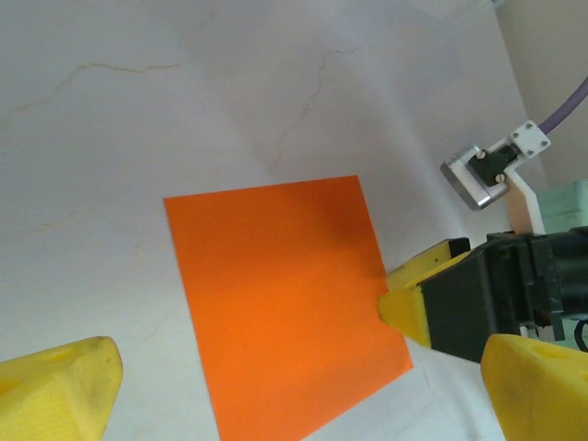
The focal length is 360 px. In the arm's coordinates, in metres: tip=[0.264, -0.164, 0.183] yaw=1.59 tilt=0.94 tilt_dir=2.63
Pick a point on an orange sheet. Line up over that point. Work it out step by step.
Orange sheet: pixel (282, 270)
Going straight down, the gripper lands at: (149, 346)
Error right in the picture ≈ 0.097 m
Error up in the picture ≈ 0.057 m
Picture right, in the arm's axes = (cos(yaw), sin(yaw)) = (cos(1.59), sin(1.59)) = (-0.019, 1.000)
Picture up, in the arm's axes = (-sin(yaw), cos(yaw)) = (-1.000, -0.019)
Move = error right × picture right + error up × picture up = 0.097 × (-0.019, 1.000) + 0.057 × (-1.000, -0.019) = (-0.059, 0.096) m
Target = tip + move = (0.264, -0.164) + (-0.059, 0.096) = (0.205, -0.068) m
Length of the move = √((-0.059)² + 0.096²) = 0.113 m
Lined up already (within 0.02 m)? 0.113 ≥ 0.02, so no
